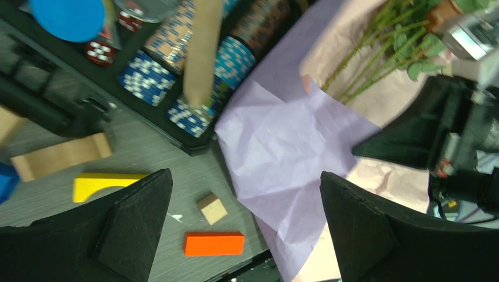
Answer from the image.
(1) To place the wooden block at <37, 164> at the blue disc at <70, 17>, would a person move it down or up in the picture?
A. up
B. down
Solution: A.
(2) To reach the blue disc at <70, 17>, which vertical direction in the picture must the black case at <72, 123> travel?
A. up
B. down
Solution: A.
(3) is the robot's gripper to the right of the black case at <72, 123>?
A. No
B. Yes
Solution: B.
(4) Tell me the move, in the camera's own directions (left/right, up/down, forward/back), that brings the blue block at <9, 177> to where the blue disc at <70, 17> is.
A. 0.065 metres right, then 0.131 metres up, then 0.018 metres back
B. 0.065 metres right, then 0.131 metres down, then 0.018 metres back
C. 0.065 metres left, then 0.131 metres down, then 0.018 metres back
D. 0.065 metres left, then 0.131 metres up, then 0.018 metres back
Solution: A.
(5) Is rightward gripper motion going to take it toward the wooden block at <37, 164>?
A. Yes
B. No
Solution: B.
